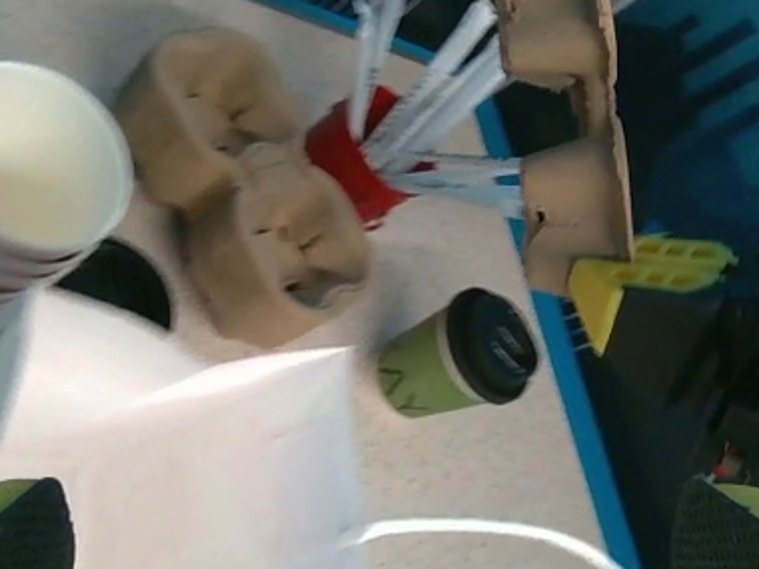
With the gripper as reference, the paper bag at pixel (208, 478) sits to the left.
